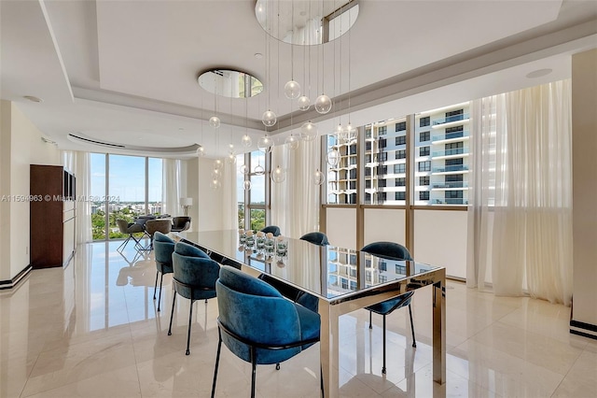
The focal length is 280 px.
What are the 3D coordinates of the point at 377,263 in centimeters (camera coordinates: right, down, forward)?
(64, 53, 227)

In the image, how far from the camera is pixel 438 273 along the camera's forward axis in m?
2.04

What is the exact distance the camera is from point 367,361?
7.50 feet

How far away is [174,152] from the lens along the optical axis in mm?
9156

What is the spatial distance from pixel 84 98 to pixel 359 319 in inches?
194

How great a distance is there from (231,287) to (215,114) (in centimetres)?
450

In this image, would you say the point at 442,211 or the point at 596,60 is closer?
the point at 596,60

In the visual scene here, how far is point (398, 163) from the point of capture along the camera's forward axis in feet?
17.5

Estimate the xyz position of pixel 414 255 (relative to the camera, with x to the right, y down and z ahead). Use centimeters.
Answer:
(214, 104, 512)

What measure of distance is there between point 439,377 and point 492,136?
3552mm

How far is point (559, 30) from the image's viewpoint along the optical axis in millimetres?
2688

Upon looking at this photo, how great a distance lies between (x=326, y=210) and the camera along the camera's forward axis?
267 inches

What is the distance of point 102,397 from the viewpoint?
1.84m

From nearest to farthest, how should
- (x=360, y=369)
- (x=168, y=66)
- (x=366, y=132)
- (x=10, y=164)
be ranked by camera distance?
(x=360, y=369), (x=168, y=66), (x=10, y=164), (x=366, y=132)

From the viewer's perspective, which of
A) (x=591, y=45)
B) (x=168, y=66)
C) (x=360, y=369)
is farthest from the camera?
(x=168, y=66)

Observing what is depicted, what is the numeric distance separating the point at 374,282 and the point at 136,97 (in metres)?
4.73

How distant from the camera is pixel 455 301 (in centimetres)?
368

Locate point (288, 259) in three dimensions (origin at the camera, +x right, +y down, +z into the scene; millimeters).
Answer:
(-85, 522, 2414)

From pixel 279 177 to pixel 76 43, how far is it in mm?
2682

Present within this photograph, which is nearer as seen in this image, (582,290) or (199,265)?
(199,265)

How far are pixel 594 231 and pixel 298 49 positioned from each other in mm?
3453

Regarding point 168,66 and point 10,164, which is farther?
point 10,164

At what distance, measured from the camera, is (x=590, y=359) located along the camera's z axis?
7.55 feet
